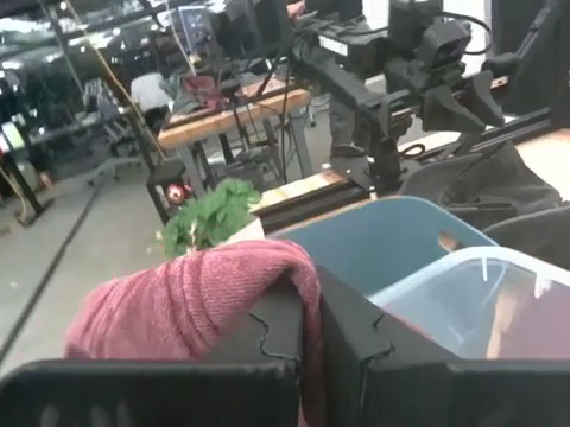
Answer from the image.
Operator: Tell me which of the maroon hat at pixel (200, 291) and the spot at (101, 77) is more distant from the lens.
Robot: the spot at (101, 77)
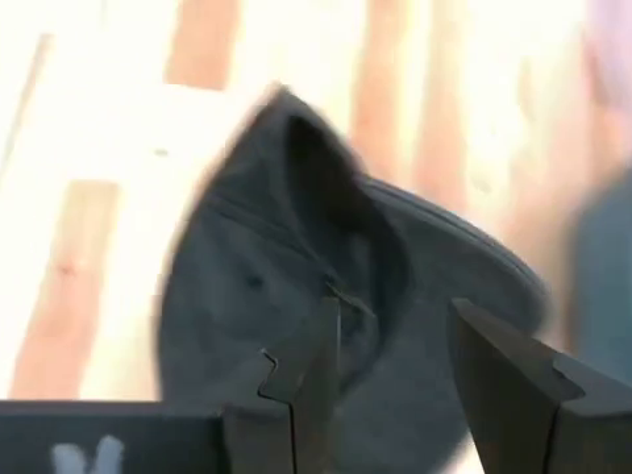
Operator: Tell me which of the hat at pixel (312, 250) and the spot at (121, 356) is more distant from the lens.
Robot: the spot at (121, 356)
